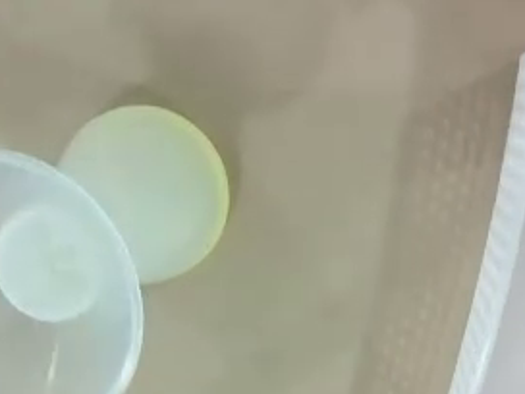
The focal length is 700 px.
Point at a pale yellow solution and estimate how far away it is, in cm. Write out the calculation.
Location: (149, 167)
Edge pixels: (105, 112), (206, 254)
Size in pixels = √((206 − 105)² + (254 − 112)²) = 174 px
Real size ≈ 10.1 cm
Depth = focal length × real size / size in pixels = 700 × 10.1 / 174 = 40.6 cm
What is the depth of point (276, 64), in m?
0.385
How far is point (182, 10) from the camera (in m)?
0.386
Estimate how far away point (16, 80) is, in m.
0.416
